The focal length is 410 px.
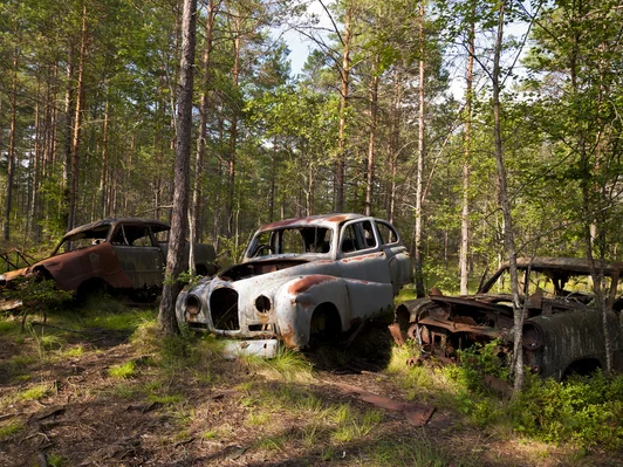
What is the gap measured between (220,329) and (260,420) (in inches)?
76.8

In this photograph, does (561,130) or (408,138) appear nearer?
(561,130)

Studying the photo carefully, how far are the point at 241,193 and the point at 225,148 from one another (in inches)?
93.1

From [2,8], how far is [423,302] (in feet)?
58.8

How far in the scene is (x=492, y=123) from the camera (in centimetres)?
594

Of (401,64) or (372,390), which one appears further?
(401,64)

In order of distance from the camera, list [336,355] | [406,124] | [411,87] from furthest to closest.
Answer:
[406,124] → [411,87] → [336,355]

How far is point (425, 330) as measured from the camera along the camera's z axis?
5.11 metres

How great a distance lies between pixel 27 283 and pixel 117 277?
183cm

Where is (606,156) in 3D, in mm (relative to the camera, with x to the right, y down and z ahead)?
(3361, -882, 4663)

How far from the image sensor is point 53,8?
1238 cm

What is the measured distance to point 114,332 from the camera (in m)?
6.57

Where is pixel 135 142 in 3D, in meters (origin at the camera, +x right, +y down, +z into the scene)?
(-11.31, -5.86, 26.25)

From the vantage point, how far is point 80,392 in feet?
13.6

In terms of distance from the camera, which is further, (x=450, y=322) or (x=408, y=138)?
(x=408, y=138)

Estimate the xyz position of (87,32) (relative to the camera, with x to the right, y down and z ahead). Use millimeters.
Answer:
(-7164, -6436, 13064)

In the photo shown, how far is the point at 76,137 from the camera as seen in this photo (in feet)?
41.7

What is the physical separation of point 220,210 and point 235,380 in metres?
29.2

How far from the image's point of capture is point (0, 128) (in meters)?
28.3

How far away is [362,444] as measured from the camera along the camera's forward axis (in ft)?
10.5

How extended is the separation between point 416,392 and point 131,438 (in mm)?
2861

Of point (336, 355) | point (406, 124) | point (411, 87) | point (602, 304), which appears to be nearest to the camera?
point (602, 304)

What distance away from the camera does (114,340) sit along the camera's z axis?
612 centimetres
